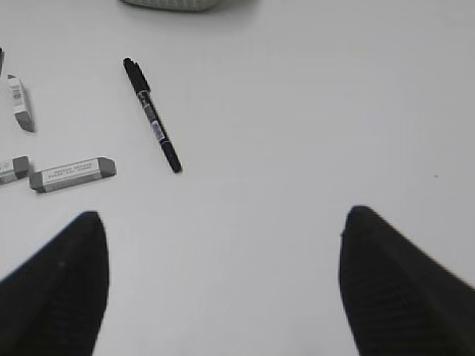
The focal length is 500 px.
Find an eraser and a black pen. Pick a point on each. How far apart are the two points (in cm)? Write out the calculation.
Eraser: pixel (69, 175), depth ≈ 39.3 cm
Black pen: pixel (139, 82), depth ≈ 45.6 cm
Difference in the image plane ≈ 9.2 cm
Depth difference = 45.6 − 39.3 = 6.3 cm
Total distance = √(difference in the image plane² + depth difference²) = √(9.2² + 6.3²) = 11.2 cm
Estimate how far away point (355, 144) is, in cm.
42.2
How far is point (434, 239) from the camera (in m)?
0.369
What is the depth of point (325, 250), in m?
0.364
